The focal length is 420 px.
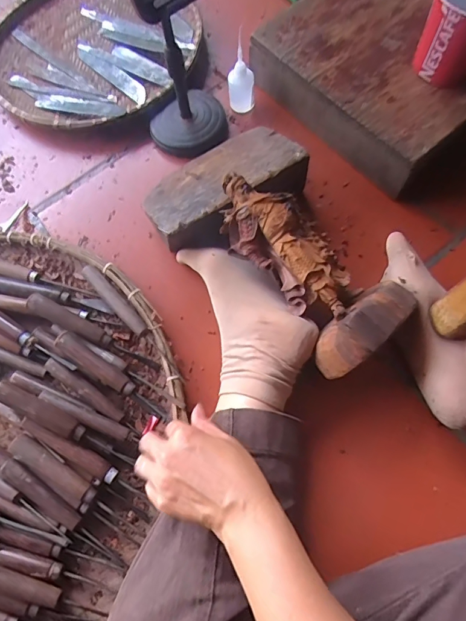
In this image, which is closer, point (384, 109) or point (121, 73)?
point (384, 109)

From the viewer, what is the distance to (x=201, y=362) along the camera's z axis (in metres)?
0.50

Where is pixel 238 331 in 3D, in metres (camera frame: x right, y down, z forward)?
(0.006, 0.024, 0.459)

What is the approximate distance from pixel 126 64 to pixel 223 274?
423mm

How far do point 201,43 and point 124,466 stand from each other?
625 mm

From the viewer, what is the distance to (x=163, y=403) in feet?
1.57

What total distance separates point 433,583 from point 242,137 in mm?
532

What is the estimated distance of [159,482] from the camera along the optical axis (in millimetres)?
335

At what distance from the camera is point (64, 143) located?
2.008ft

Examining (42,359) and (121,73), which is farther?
(121,73)

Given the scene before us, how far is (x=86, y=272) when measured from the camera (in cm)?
52.1

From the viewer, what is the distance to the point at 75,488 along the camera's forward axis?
1.382 feet

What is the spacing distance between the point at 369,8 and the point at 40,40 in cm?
52.9

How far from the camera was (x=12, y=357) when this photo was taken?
496mm

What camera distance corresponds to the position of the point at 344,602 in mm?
339

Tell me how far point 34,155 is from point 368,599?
0.67 m

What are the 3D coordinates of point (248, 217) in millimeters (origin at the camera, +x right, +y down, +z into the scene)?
(17, -100, 452)

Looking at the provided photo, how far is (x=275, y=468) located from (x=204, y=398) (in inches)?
4.76

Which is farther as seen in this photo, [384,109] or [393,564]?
[384,109]

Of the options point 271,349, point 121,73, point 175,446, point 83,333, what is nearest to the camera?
point 175,446

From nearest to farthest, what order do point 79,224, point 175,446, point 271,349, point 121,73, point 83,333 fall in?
point 175,446
point 271,349
point 83,333
point 79,224
point 121,73

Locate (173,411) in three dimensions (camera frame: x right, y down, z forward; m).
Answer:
(-0.066, 0.112, 0.462)

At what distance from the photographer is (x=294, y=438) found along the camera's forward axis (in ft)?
1.41
